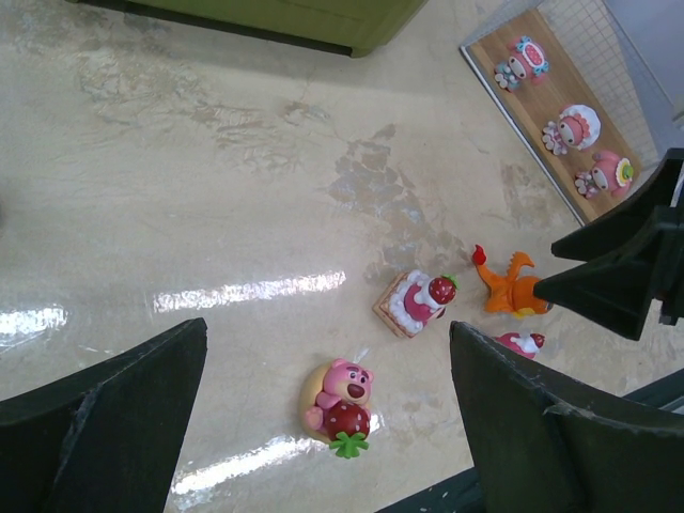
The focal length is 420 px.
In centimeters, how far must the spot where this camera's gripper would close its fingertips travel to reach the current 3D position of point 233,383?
18.1

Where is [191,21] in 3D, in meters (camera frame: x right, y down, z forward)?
(-0.135, -0.205, 0.354)

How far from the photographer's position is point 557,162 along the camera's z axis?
522mm

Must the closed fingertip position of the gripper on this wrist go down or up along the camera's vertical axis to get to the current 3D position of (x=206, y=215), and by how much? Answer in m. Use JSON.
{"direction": "up", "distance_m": 0.059}

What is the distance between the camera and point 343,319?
351mm

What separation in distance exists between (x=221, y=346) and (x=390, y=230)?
18.6 centimetres

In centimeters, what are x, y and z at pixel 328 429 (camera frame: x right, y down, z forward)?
(-1.4, 11.4, 28.0)

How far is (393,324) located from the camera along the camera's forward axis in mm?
360

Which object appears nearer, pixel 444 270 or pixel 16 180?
pixel 16 180

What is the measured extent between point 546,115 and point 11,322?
0.589 m

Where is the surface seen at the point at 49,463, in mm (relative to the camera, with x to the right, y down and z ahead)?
(-51, 34, 70)

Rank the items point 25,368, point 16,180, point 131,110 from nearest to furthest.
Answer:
point 25,368, point 16,180, point 131,110

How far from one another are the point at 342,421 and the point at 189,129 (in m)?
0.250

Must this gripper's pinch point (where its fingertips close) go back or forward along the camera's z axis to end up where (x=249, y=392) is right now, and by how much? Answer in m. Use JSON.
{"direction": "forward", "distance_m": 0.155}

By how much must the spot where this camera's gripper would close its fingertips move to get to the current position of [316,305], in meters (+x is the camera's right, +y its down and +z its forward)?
(-0.018, 0.013, 0.195)

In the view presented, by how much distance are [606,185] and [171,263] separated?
1.603 feet

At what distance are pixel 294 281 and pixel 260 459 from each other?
0.133 metres

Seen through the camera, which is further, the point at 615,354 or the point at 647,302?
the point at 615,354

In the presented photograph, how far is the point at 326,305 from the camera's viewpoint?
13.68 inches

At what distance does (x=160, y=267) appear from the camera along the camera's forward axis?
296 millimetres

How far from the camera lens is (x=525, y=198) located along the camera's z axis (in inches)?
19.57

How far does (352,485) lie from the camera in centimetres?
32.0

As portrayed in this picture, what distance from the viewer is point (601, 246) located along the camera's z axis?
13.86 inches

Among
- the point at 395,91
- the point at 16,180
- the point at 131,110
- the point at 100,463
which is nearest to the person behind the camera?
the point at 100,463

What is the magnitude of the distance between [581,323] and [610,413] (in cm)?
48.2

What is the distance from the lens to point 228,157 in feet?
1.114

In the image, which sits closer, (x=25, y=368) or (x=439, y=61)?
(x=25, y=368)
